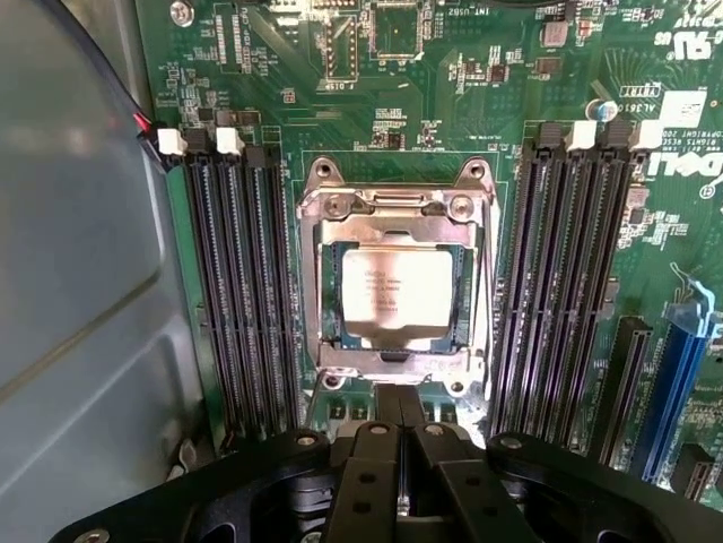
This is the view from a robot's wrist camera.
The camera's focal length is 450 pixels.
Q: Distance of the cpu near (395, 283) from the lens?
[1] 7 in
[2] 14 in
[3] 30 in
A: [1] 7 in
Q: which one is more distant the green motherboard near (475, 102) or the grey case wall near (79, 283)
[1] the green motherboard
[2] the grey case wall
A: [1] the green motherboard
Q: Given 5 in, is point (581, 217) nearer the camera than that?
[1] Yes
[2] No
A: [2] No
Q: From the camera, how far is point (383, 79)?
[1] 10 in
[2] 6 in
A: [2] 6 in
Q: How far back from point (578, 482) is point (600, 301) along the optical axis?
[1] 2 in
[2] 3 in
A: [2] 3 in
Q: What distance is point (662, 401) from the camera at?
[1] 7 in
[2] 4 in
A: [1] 7 in
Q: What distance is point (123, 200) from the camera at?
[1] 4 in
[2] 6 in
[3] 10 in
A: [2] 6 in
